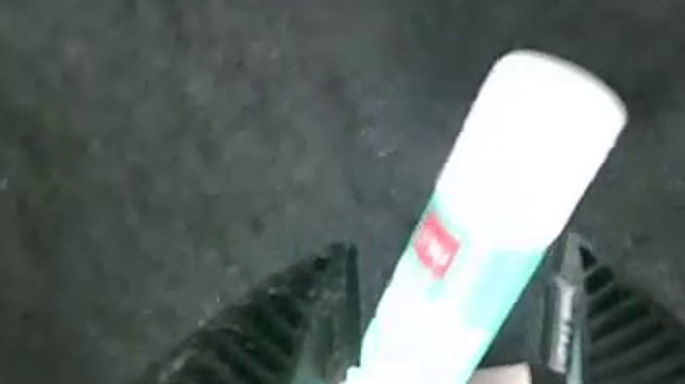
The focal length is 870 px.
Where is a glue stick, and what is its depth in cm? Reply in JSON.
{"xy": [542, 125], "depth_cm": 12.1}
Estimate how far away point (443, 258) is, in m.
0.134
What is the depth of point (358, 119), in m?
0.139
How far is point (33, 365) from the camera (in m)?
0.174
